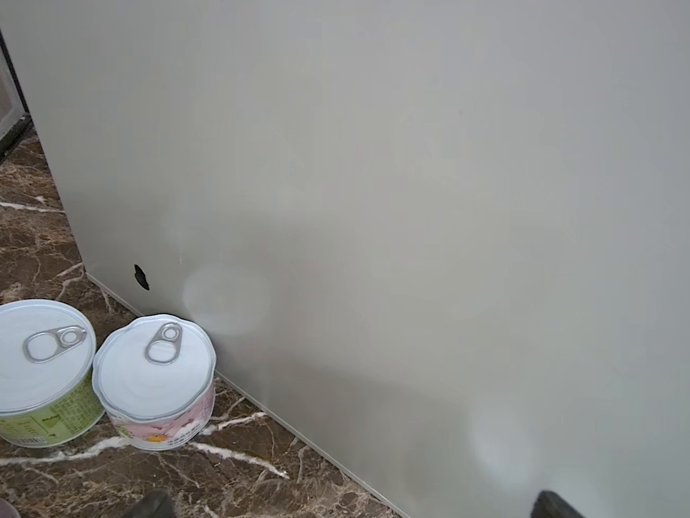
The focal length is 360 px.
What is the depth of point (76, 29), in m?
0.15
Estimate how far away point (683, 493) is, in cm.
14.3
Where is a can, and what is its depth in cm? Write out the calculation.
Location: (16, 359)
Opposite edges: (11, 302), (26, 446)
Size in the image = sqrt((26 - 11)^2 + (446 - 302)^2) = 145 px
Physical size: about 9.0 cm
Depth = focal length * physical size / size in the image = 360 * 9.0 / 145 = 22.3 cm
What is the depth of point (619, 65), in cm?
8.2
